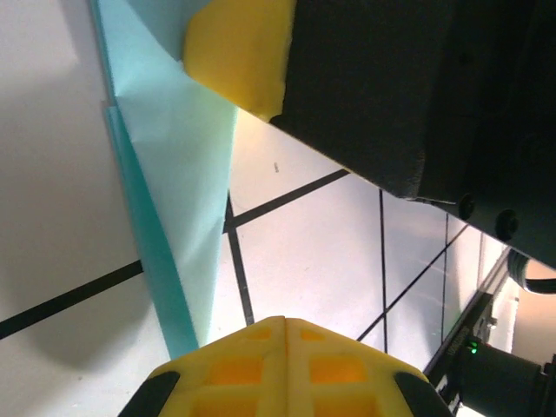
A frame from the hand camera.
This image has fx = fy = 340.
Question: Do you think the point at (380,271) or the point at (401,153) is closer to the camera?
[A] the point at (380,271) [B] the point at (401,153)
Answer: B

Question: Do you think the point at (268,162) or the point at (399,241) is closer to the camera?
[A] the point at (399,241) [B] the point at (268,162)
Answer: B

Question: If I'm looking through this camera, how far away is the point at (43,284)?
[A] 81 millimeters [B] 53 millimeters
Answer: A

